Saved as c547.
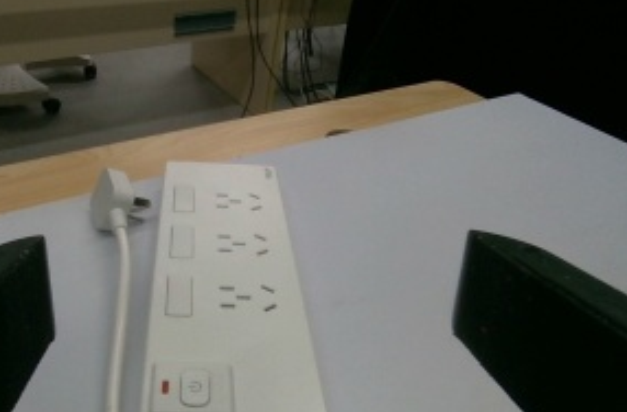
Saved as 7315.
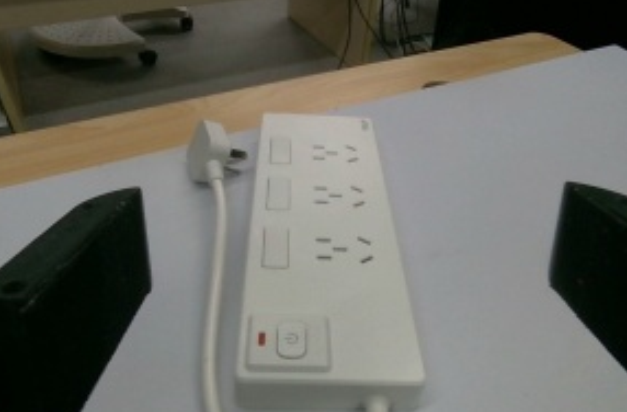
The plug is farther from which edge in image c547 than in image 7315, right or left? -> Right.
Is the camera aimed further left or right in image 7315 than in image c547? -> Left.
